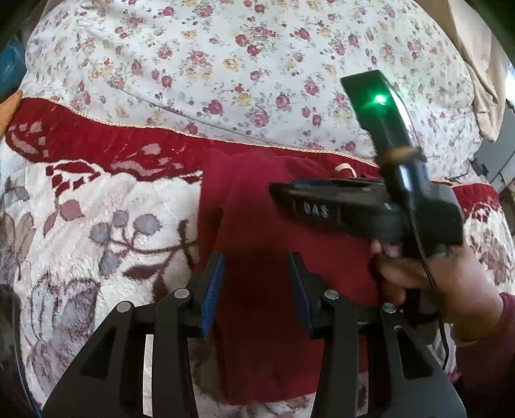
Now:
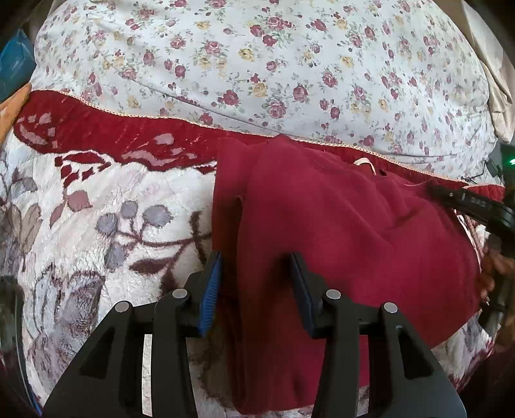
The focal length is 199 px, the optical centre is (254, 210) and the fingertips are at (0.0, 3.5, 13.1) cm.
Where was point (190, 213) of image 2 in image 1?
[178, 221]
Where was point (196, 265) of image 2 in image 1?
[185, 270]
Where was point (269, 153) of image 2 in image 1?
[250, 164]
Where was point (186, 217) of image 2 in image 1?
[174, 225]
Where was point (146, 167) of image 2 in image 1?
[135, 177]
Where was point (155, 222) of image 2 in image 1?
[146, 230]
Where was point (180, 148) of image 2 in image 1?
[166, 158]
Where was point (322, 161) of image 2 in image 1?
[303, 169]
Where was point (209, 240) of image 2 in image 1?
[195, 247]
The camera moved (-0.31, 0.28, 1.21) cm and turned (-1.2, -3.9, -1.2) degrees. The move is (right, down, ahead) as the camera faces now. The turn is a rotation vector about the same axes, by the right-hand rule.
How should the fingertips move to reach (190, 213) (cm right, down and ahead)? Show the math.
Same point in image 1: (178, 221)
Lens distortion: small
Without the rotation = (178, 221) rotated by (1.2, 3.9, 1.2) degrees = (193, 215)
Shift in x = 193 − 190 = 3 px, too small to triangulate
Depth ≈ 16.9 cm
Right of the camera ≈ -5.7 cm
Down from the camera ≈ 0.2 cm
Offset = (right, down, depth) − fingertips = (-5.7, 0.2, 16.9) − (0.0, 3.5, 13.1) = (-5.7, -3.3, 3.8) cm
Between the fingers? no
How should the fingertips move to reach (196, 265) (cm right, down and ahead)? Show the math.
Same point in image 1: (185, 270)
Lens distortion: small
Without the rotation = (185, 270) rotated by (1.2, 3.9, 1.2) degrees = (199, 263)
Shift in x = 199 − 196 = 3 px, too small to triangulate
Depth ≈ 13.9 cm
Right of the camera ≈ -4.4 cm
Down from the camera ≈ 4.1 cm
Offset = (right, down, depth) − fingertips = (-4.4, 4.1, 13.9) − (0.0, 3.5, 13.1) = (-4.4, 0.6, 0.8) cm
Between the fingers? maybe
